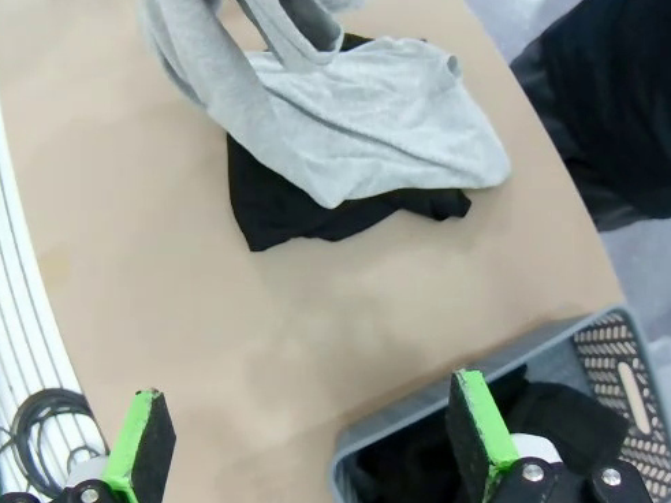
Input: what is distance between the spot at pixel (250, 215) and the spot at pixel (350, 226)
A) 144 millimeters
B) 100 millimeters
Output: B) 100 millimeters
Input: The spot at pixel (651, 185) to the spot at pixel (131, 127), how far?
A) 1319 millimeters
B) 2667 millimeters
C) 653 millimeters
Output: C) 653 millimeters
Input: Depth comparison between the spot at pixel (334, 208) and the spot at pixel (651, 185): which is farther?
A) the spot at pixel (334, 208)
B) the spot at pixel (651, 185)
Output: B) the spot at pixel (651, 185)
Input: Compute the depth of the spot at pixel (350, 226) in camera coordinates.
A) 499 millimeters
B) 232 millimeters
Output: A) 499 millimeters
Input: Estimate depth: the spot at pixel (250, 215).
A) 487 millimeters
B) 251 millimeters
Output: A) 487 millimeters
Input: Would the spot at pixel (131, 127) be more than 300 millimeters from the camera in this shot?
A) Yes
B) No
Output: A) Yes
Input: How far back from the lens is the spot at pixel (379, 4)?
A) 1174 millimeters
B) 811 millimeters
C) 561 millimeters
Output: C) 561 millimeters
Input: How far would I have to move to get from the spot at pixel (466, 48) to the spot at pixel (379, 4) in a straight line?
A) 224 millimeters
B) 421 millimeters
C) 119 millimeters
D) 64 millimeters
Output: C) 119 millimeters
